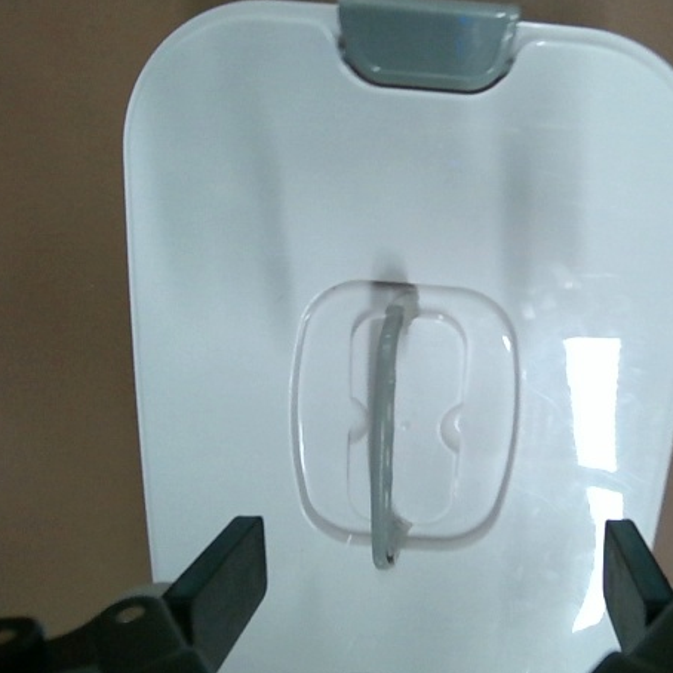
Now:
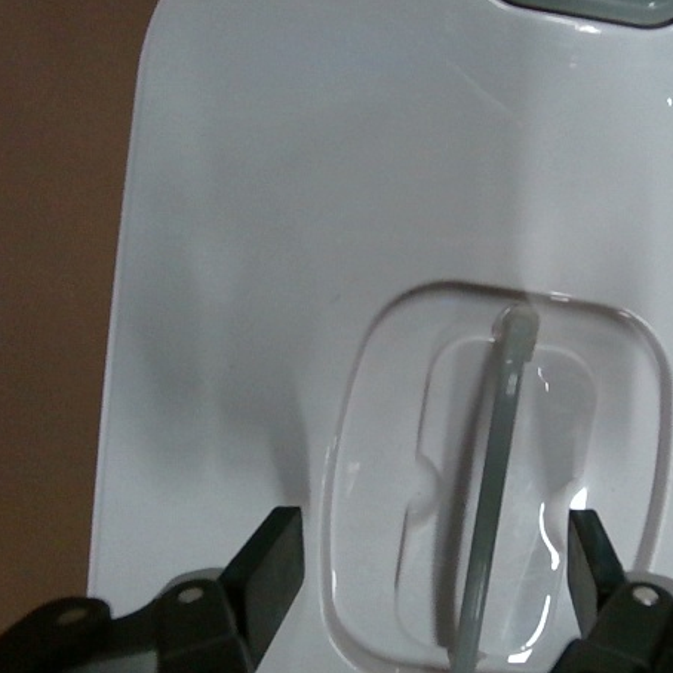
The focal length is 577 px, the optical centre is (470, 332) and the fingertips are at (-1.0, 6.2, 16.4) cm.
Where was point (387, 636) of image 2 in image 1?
[346, 516]
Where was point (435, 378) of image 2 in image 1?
[355, 345]
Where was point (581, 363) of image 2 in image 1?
[454, 327]
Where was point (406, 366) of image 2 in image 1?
[337, 340]
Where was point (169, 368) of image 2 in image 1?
[175, 355]
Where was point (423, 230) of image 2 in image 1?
[335, 246]
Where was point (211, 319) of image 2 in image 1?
[198, 319]
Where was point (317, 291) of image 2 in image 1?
[269, 294]
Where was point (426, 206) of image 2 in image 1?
[335, 230]
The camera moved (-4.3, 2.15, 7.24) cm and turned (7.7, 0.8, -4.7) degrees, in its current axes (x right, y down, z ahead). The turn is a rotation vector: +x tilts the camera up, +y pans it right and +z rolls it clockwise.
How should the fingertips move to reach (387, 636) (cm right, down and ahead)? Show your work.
Match in image 1: (346, 516)
Lens distortion: small
Corrected for the turn = (346, 516) rotated by (-7.7, -0.8, 4.7) degrees = (312, 594)
Shift in x = 312 - 387 = -75 px
Pixels from centre = 312 - 470 = -158 px
Depth = (focal length * move right - pixels from centre * move ahead) / shift = (577 * (-4.3) - (-158) * 7.24) / (-75) = (-2481.1 - (-1143.92)) / (-75) = -1337.18 / (-75) = 17.8 cm
Right of the camera = (x - centre x) * depth / focal length = (387 - 470) * 17.8 / 577 = -2.6 cm
Down from the camera = (y - centre y) * depth / focal length = (636 - 332) * 17.8 / 577 = 9.4 cm
From the fingertips = (right, down, depth) - fingertips = (-2.6, 9.4, 17.8) - (-1.0, 6.2, 16.4) = (-1.6, 3.2, 1.4) cm
Between the fingers? no
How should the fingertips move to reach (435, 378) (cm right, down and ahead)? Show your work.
Match in image 1: (355, 345)
Lens distortion: small
Corrected for the turn = (355, 345) rotated by (-7.7, -0.8, 4.7) degrees = (341, 413)
Shift in x = 341 - 435 = -94 px
Pixels from centre = 341 - 470 = -129 px
Depth = (focal length * move right - pixels from centre * move ahead) / shift = (577 * (-4.3) - (-129) * 7.24) / (-94) = (-2481.1 - (-933.96)) / (-94) = -1547.14 / (-94) = 16.5 cm
Right of the camera = (x - centre x) * depth / focal length = (435 - 470) * 16.5 / 577 = -1.0 cm
Down from the camera = (y - centre y) * depth / focal length = (378 - 332) * 16.5 / 577 = 1.3 cm
From the fingertips = (right, down, depth) - fingertips = (-1.0, 1.3, 16.5) - (-1.0, 6.2, 16.4) = (0.0, -4.9, 0.1) cm
Between the fingers? no
